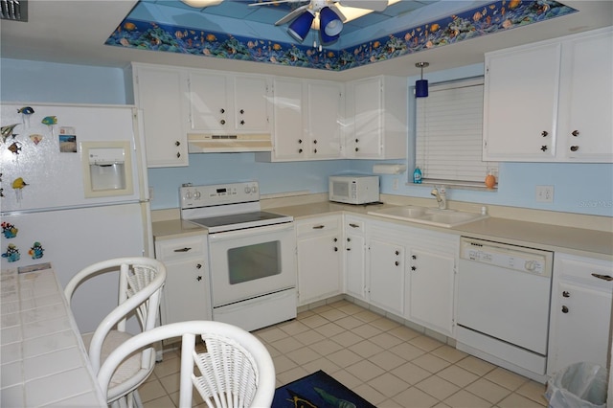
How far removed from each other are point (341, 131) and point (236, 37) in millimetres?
1515

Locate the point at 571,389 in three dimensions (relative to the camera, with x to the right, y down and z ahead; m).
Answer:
(1.38, 0.96, 2.16)

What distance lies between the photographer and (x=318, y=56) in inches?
146

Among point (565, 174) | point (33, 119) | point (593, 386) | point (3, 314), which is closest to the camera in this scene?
point (3, 314)

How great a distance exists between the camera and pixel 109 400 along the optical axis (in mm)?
1544

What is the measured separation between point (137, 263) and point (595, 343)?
250cm

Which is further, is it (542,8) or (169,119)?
(169,119)

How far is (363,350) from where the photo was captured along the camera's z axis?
10.4ft

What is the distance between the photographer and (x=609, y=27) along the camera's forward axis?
241cm

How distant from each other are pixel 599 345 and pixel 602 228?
2.76 feet

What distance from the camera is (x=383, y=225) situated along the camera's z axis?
11.7ft

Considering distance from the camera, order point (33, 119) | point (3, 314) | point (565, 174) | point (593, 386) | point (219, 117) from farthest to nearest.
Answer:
point (219, 117)
point (565, 174)
point (33, 119)
point (593, 386)
point (3, 314)

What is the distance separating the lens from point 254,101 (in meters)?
3.69

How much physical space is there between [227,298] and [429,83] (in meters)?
2.63

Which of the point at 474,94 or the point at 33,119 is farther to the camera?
the point at 474,94

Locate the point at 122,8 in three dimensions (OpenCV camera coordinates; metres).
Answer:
(-0.91, -0.96, 2.04)

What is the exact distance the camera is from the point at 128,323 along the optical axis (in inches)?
116

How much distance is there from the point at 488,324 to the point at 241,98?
8.63ft

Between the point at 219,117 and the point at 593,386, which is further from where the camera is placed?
the point at 219,117

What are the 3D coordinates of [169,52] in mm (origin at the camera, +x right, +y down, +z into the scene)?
(-958, -1058, 2895)

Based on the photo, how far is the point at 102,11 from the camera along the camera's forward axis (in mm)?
2074

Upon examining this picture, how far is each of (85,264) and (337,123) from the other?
8.70 feet

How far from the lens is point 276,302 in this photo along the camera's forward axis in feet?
11.8
